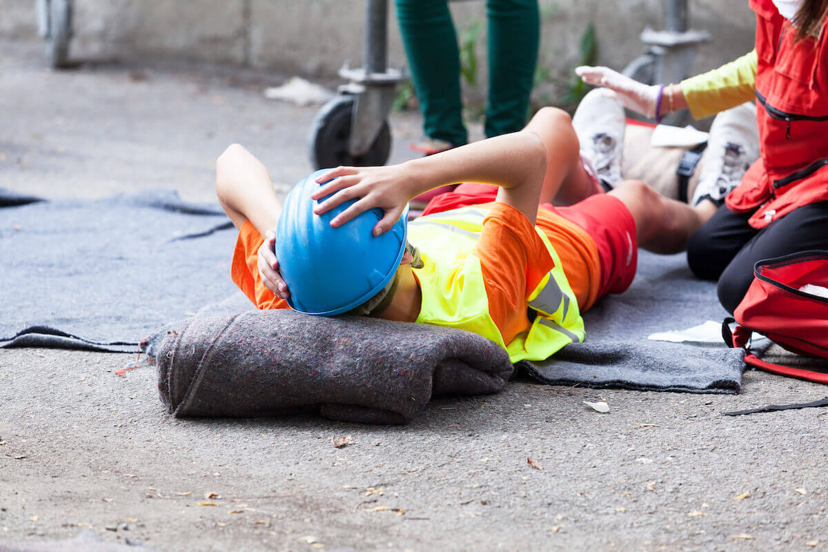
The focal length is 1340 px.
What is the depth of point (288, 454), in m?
2.195
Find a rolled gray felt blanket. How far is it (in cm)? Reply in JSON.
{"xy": [320, 365], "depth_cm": 225.1}
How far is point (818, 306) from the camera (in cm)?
248.9
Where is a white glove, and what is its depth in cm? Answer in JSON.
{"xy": [622, 88], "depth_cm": 294.7}
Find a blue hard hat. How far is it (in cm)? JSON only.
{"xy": [334, 253], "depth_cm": 218.7}
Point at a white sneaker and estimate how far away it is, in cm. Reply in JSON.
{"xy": [728, 153], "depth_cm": 329.7}
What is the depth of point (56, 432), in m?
2.261
